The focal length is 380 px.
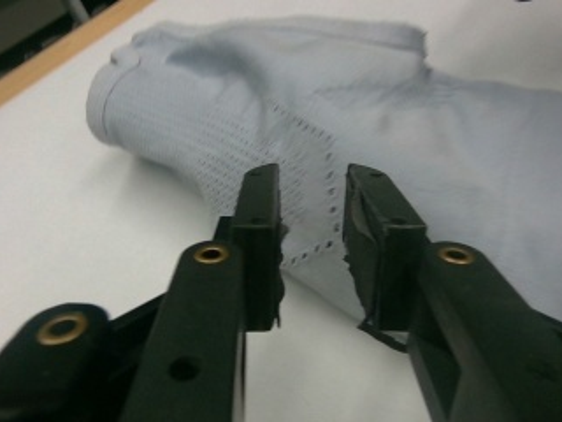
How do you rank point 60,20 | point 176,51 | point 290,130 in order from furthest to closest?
1. point 60,20
2. point 176,51
3. point 290,130

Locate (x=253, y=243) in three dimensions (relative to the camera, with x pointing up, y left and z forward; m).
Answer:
(-0.007, 0.006, 0.081)

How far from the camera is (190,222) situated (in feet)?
0.702

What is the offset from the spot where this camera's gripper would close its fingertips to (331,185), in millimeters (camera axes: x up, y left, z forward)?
(5, -13, 39)

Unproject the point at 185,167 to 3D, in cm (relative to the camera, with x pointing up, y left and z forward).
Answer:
(2.1, 4.7, 18.6)

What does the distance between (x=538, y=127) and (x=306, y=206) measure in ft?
0.493

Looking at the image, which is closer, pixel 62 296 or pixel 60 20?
pixel 62 296

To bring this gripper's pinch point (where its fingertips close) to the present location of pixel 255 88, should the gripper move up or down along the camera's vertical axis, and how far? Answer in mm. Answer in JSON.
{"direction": "up", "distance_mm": 54}

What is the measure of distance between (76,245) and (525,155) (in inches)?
9.83

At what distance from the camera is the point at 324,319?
0.167 meters

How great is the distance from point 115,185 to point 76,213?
28 mm

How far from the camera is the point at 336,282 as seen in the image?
15.2cm

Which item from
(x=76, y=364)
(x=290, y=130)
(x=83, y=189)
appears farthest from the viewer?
(x=83, y=189)

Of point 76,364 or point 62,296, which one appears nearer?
point 76,364

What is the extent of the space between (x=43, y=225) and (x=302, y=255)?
17.1 cm

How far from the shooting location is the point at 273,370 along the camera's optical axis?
158 millimetres

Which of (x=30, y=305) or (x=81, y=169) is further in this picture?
(x=81, y=169)

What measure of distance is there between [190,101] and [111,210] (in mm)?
88

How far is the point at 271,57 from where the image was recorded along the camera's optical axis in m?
0.181

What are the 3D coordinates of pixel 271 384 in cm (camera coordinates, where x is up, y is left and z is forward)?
(-7.0, 0.4, 15.5)

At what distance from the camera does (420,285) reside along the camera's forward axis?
0.248 feet

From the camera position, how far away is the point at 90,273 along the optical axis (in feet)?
0.669

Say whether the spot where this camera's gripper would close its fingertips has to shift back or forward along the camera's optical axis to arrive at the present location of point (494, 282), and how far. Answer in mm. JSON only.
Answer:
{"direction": "back", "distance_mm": 42}

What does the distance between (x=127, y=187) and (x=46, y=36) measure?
1770mm

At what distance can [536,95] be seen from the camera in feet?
0.737

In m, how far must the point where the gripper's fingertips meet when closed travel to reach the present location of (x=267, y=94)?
0.083

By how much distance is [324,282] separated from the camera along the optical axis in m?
0.155
